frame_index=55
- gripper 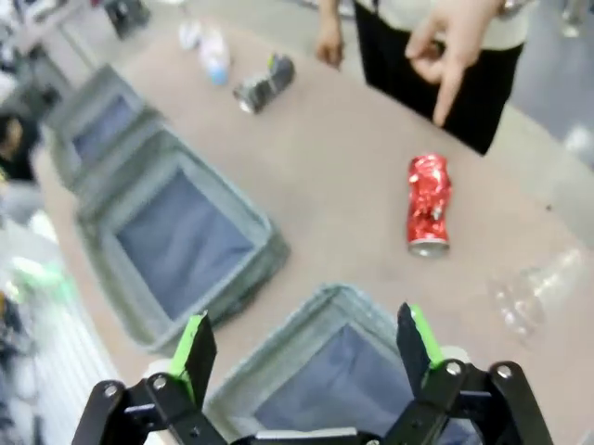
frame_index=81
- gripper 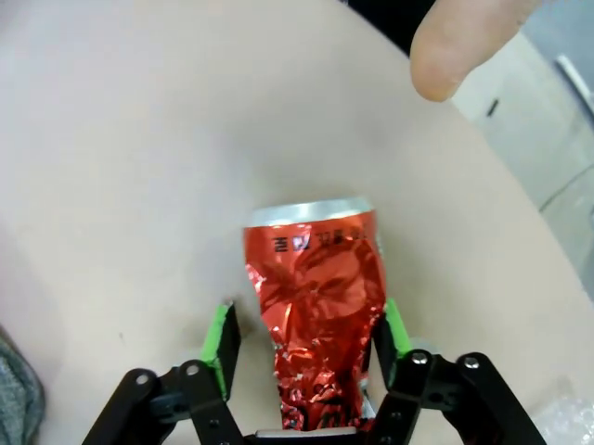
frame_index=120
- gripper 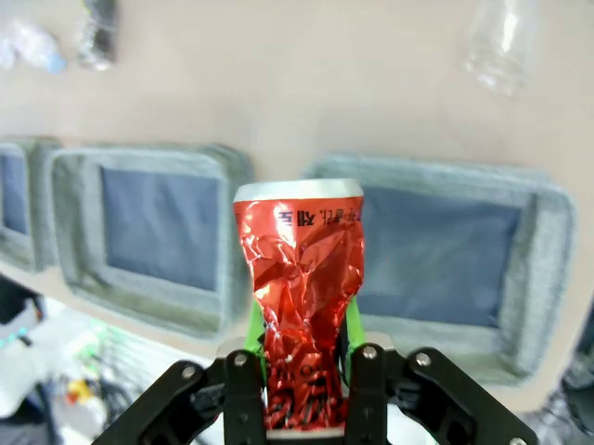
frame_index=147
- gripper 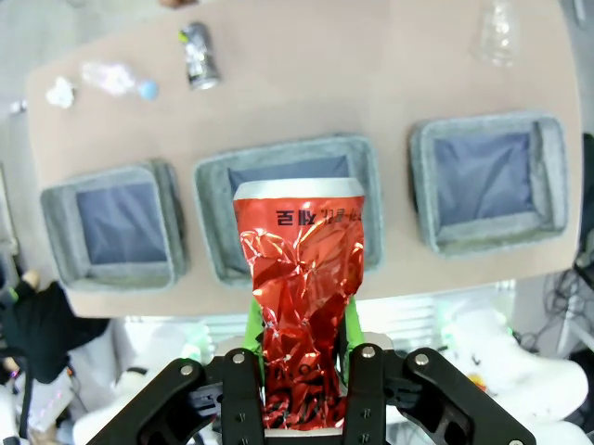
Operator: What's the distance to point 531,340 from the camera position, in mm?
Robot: Approx. 1673 millimeters.
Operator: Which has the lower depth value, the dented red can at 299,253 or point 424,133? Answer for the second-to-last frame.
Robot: The dented red can at 299,253.
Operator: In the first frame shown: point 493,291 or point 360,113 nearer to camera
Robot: Point 493,291.
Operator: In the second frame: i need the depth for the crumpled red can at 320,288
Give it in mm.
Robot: Approx. 112 millimeters.
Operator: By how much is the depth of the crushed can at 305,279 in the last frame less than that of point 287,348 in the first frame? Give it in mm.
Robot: 275 millimeters.
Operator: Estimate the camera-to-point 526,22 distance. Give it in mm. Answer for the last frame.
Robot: Approx. 463 millimeters.
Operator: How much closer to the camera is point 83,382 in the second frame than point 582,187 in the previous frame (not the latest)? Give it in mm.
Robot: 154 millimeters.
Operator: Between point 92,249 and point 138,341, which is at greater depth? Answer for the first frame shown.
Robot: Point 92,249.
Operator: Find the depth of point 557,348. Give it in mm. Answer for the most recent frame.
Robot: Approx. 1665 millimeters.
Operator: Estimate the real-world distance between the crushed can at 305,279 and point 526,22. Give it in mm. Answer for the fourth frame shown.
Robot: Approx. 724 millimeters.
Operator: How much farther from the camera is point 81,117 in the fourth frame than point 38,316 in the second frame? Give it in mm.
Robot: 418 millimeters.
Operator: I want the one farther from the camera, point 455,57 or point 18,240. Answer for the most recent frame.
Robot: Point 18,240.
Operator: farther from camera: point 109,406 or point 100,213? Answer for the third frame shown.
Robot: Point 109,406.
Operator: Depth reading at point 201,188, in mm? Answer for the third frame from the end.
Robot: Approx. 153 millimeters.
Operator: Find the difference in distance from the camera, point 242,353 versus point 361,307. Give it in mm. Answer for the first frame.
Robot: Approx. 63 millimeters.
